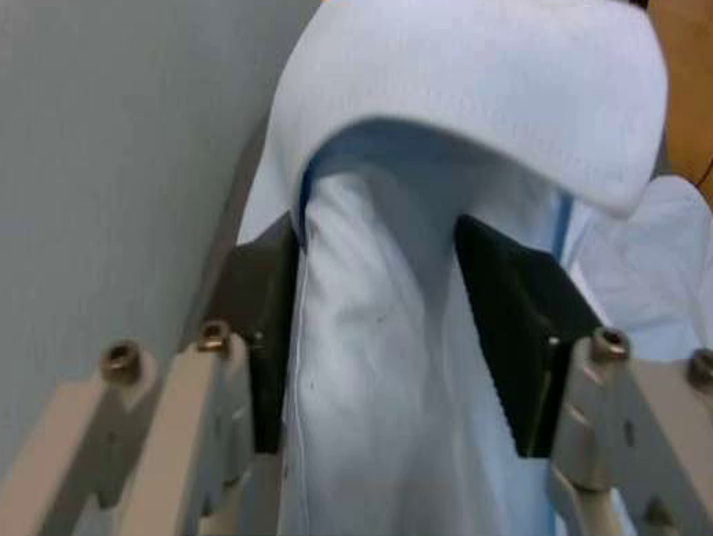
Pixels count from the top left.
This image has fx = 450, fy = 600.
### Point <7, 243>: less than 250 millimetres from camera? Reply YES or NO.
NO

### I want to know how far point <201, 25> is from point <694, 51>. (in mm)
1495 millimetres

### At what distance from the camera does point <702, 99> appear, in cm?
131.1 centimetres

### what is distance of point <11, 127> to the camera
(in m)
0.386 metres

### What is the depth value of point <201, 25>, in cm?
64.5 centimetres

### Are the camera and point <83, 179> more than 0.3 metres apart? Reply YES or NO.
YES

